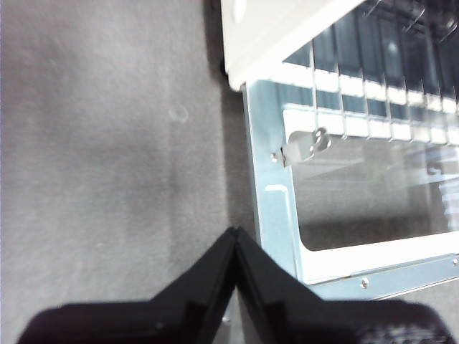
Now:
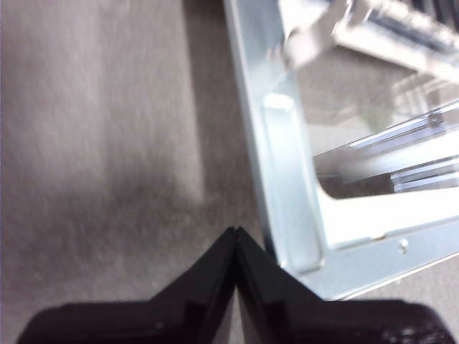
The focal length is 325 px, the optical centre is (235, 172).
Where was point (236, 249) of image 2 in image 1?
on the gripper
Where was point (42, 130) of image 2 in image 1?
[137, 202]
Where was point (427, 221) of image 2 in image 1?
[390, 264]
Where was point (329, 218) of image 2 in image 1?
[307, 263]
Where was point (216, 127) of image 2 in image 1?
[239, 192]
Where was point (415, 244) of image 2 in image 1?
[375, 281]
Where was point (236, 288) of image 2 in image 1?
on the gripper
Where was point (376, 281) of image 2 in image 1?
hidden
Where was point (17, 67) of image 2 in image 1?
[124, 165]
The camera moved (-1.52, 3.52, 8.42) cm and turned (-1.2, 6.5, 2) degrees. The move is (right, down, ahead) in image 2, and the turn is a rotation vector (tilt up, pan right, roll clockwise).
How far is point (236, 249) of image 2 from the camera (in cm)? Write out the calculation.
In image 1: it moves with the camera, so can't triangulate
Depth ≈ 11.1 cm
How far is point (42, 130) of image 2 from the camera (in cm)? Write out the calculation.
In image 1: (137, 202)
Lens distortion: small
Without the rotation = (137, 202) rotated by (1.2, -6.5, -2) degrees = (96, 200)
Parallax in y = 200 - 130 = 70 px
Pixels from centre = 200 - 172 = 28 px
Depth = (focal length × move down - pixels from centre × move ahead) / parallax = (325 × 3.52 - 28 × 8.42) / 70 = (1144 - 235.76) / 70 = 908.24 / 70 = 13.0 cm
